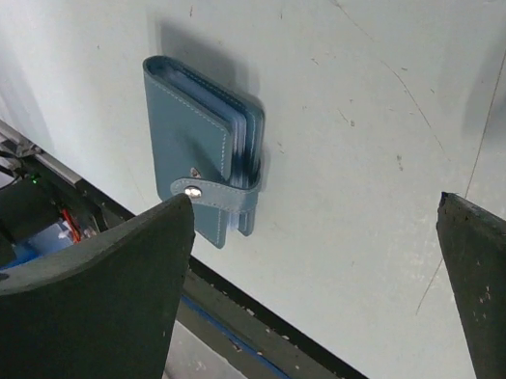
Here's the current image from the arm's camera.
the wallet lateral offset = Left by 0.06 m
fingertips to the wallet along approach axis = 0.07 m
